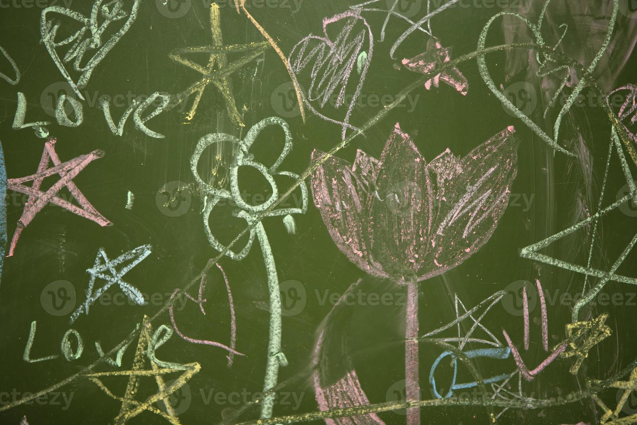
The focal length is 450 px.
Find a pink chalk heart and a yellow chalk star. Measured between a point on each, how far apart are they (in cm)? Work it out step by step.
Pink chalk heart: pixel (334, 66), depth ≈ 65.3 cm
Yellow chalk star: pixel (589, 340), depth ≈ 68.2 cm
Gap in the image plane ≈ 56.4 cm
Depth gap = 68.2 − 65.3 = 2.9 cm
Total distance = √(gap in the image plane² + depth gap²) = √(56.4² + 2.9²) = 56.5 cm
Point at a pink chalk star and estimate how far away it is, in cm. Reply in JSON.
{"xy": [54, 189], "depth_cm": 66.0}
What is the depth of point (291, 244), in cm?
66.7
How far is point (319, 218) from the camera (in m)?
0.67
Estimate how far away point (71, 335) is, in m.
0.66
